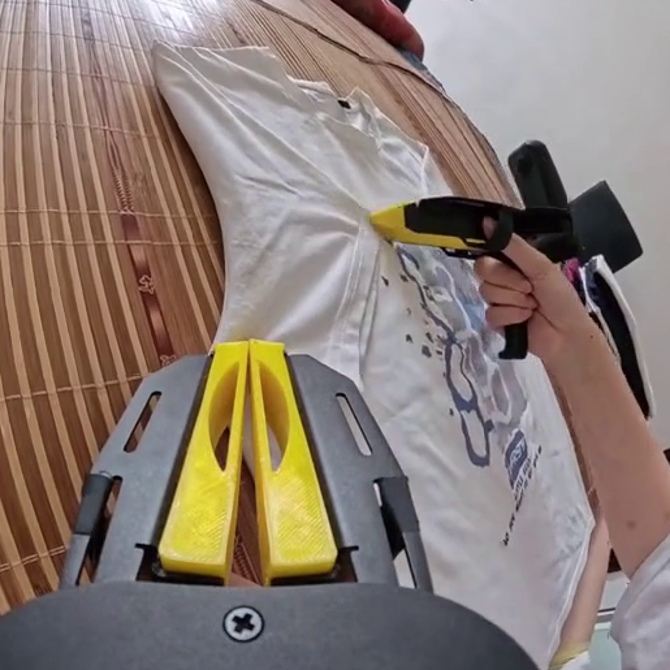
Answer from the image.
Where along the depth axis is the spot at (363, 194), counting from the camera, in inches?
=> Roughly 16.6 in.
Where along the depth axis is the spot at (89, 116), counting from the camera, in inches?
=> Roughly 8.2 in.
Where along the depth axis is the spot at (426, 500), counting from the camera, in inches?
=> Roughly 10.5 in.
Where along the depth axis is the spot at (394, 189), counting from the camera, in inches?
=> Roughly 19.8 in.
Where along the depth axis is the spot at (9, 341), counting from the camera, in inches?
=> Roughly 5.0 in.
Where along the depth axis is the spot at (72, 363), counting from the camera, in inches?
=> Roughly 5.8 in.
